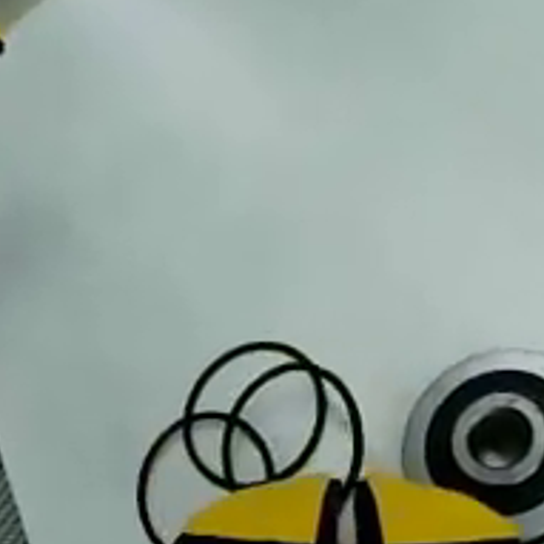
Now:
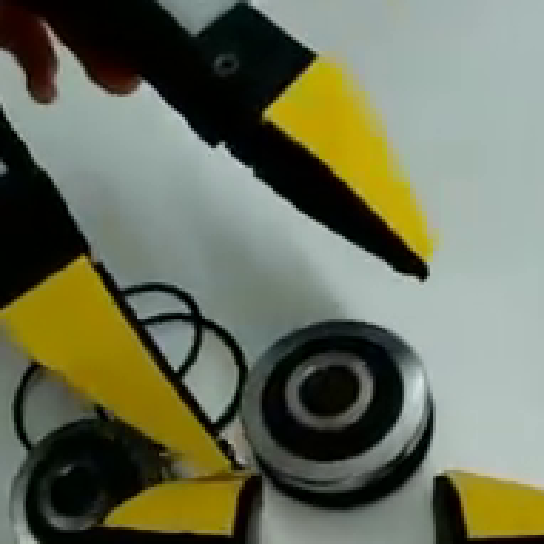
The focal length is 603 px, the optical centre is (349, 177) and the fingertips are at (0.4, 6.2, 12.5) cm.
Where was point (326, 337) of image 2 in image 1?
[478, 376]
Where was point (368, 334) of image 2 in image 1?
[518, 363]
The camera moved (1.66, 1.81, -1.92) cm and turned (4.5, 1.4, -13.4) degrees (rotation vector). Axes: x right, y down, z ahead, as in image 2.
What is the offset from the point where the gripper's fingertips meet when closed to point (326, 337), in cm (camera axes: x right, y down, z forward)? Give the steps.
Same point in image 1: (478, 376)
Lens distortion: significant, but it mostly cancels in the depth
Without the rotation = (478, 376) rotated by (-4.5, -1.4, 13.4) degrees = (410, 452)
Shift in y = 452 - 337 = 115 px
Pixels from centre = 452 - 177 = 275 px
Depth = (focal length * move down - pixels from centre * move ahead) / shift = (603 * 1.81 - 275 * (-1.92)) / 115 = (1091.43 - (-528)) / 115 = 1619.43 / 115 = 14.1 cm
Right of the camera = (x - centre x) * depth / focal length = (326 - 349) * 14.1 / 603 = -0.5 cm
Down from the camera = (y - centre y) * depth / focal length = (337 - 177) * 14.1 / 603 = 3.7 cm
From the fingertips = (right, down, depth) - fingertips = (-0.5, 3.7, 14.1) - (0.4, 6.2, 12.5) = (-0.9, -2.5, 1.6) cm
Would closing now pinch that exact spot? no
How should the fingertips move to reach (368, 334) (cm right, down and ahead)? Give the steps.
Same point in image 1: (518, 363)
Lens distortion: significant, but it mostly cancels in the depth
Without the rotation = (518, 363) rotated by (-4.5, -1.4, 13.4) degrees = (453, 448)
Shift in y = 448 - 334 = 114 px
Pixels from centre = 448 - 177 = 271 px
Depth = (focal length * move down - pixels from centre * move ahead) / shift = (603 * 1.81 - 271 * (-1.92)) / 114 = (1091.43 - (-520.32)) / 114 = 1611.75 / 114 = 14.1 cm
Right of the camera = (x - centre x) * depth / focal length = (368 - 349) * 14.1 / 603 = 0.4 cm
Down from the camera = (y - centre y) * depth / focal length = (334 - 177) * 14.1 / 603 = 3.7 cm
From the fingertips = (right, down, depth) - fingertips = (0.4, 3.7, 14.1) - (0.4, 6.2, 12.5) = (0.0, -2.5, 1.6) cm
Would closing now pinch that exact spot? no
